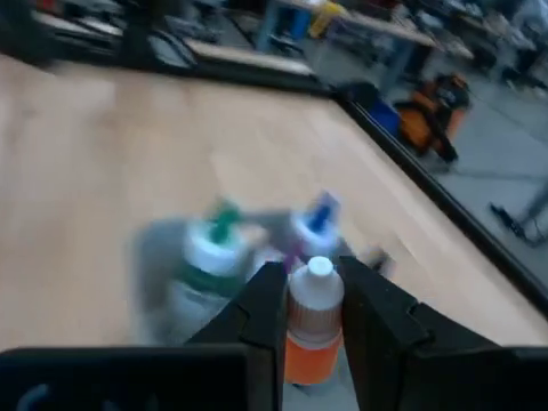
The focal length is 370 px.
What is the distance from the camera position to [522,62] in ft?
12.121

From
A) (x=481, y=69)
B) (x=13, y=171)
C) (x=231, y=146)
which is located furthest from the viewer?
(x=481, y=69)

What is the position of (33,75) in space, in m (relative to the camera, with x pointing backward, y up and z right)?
(-0.447, 0.157, -0.291)

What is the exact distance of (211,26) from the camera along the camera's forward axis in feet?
6.650

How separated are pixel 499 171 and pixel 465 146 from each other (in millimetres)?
370

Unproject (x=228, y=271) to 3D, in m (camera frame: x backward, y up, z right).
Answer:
(-0.189, -0.034, -0.023)

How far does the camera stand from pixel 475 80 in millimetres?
3838

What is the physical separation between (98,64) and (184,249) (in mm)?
421

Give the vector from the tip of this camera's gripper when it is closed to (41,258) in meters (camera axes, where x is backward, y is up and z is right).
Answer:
(-0.155, -0.019, -0.177)

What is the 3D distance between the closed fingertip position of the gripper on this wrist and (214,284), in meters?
0.091

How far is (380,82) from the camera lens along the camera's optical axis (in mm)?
3093

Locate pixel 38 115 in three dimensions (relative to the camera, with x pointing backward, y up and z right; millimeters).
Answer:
(-389, 95, -249)

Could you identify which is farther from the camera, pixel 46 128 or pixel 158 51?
pixel 158 51

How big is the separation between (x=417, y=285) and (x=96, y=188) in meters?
0.320

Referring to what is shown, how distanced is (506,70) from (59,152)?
448.4 cm

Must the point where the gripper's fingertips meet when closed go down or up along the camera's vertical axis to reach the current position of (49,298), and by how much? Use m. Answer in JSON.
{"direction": "down", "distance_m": 0.043}

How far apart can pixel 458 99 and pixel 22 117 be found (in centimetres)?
285.0

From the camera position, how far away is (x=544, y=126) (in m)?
3.706

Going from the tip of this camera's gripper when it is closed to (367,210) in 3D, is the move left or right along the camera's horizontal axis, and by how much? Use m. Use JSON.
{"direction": "right", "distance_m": 0.101}

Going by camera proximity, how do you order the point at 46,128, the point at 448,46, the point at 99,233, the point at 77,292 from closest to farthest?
the point at 77,292, the point at 99,233, the point at 46,128, the point at 448,46

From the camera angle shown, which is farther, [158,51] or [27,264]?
[158,51]

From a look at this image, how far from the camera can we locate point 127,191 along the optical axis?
1.131 feet

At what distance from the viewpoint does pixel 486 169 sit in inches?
120.58

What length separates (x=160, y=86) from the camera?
1.734ft

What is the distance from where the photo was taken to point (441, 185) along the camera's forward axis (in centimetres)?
52.1

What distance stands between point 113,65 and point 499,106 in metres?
4.350

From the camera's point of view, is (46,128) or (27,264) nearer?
(27,264)
